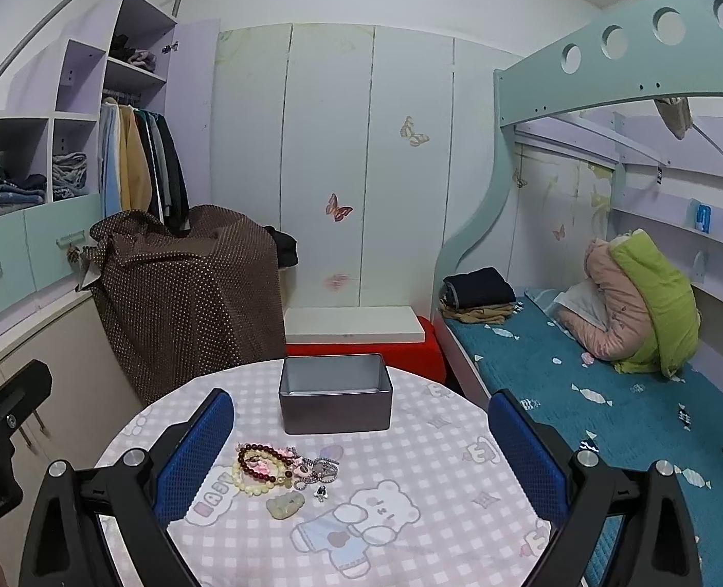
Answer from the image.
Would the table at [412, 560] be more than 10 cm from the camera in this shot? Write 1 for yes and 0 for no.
1

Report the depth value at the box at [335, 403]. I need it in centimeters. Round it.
Around 38 cm.

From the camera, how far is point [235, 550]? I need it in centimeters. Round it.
I'd estimate 22 cm.

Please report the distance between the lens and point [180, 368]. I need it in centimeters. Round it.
Roughly 82 cm from the viewpoint.

